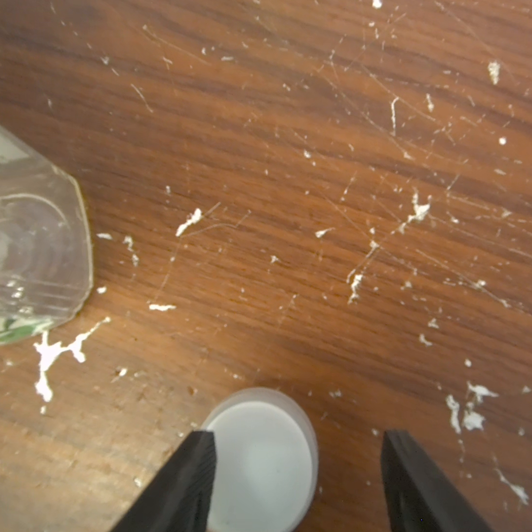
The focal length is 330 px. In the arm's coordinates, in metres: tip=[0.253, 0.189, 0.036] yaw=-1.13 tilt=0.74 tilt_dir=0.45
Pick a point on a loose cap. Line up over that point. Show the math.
Loose cap: pixel (261, 466)
Spot straight below the gripper: (286, 448)
Offset right in the picture: about -0.008 m
Offset up in the picture: about -0.004 m
Picture right, in the arm's axes = (cos(yaw), sin(yaw)) = (cos(-1.13), sin(-1.13)) = (0.427, -0.904)
Picture up, in the arm's axes = (-sin(yaw), cos(yaw)) = (0.904, 0.427)
Move = offset right * picture right + offset up * picture up = -0.008 * (0.427, -0.904) + (-0.004) * (0.904, 0.427) = (-0.007, 0.006) m
New position = tip + move = (0.253, 0.189) + (-0.007, 0.006) = (0.246, 0.195) m
Length of the move = sqrt((-0.007)^2 + 0.006^2) = 0.009 m
Lined up before moving (within 0.02 m)? 0.009 < 0.02, so yes
